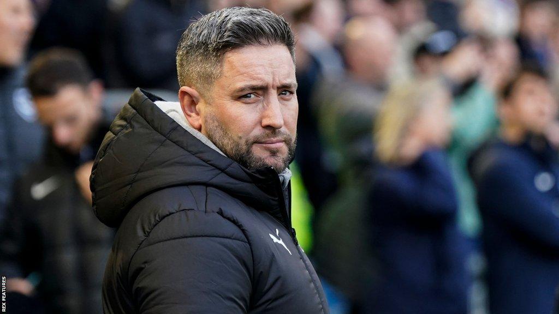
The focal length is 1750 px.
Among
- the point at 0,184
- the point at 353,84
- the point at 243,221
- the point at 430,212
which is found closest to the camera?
the point at 243,221

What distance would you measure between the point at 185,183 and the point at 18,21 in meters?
5.91

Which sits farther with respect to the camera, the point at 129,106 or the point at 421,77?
the point at 421,77

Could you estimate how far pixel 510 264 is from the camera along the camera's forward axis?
11.6 m

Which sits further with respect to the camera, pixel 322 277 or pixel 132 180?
pixel 322 277

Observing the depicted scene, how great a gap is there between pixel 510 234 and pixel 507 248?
96 mm

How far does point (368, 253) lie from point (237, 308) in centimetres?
800

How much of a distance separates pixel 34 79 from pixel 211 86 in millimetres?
4689

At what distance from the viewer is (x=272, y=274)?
429 cm

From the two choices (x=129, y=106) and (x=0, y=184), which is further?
(x=0, y=184)

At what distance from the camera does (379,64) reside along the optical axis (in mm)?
14867

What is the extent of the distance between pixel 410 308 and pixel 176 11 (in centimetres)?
369

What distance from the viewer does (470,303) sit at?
40.2ft

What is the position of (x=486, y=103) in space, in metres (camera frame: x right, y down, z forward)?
(1.82, -0.47, 15.39)

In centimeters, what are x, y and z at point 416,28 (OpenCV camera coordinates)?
(140, -132, 1783)

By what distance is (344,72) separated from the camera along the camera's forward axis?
15.4m

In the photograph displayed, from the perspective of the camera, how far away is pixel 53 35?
13062mm

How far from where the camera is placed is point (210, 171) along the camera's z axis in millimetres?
4426

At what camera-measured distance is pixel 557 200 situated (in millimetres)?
11695

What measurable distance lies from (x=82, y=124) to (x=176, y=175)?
4.78 m

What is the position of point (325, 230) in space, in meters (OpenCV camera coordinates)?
(0.34, 0.54, 12.77)

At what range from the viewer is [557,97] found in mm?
15930

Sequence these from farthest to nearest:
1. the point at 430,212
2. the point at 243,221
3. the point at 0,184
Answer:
the point at 430,212 > the point at 0,184 > the point at 243,221
